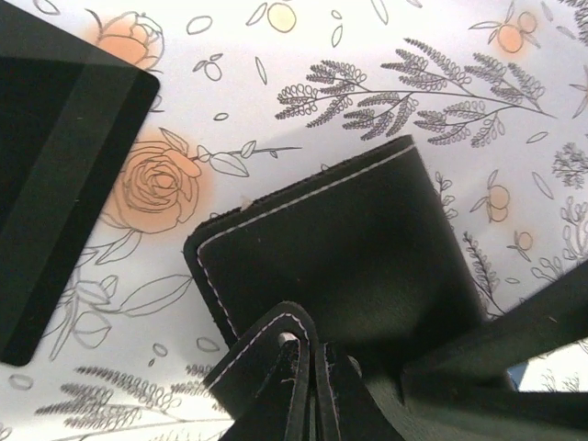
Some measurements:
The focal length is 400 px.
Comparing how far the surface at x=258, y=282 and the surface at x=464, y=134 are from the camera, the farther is the surface at x=464, y=134.
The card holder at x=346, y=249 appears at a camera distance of 107 millimetres.
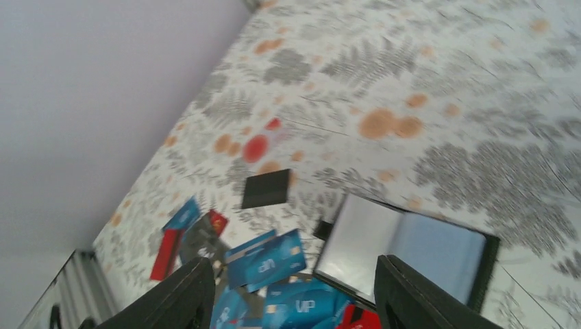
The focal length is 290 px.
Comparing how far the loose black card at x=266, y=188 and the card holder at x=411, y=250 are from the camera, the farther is the loose black card.
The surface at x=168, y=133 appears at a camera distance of 710 millimetres.
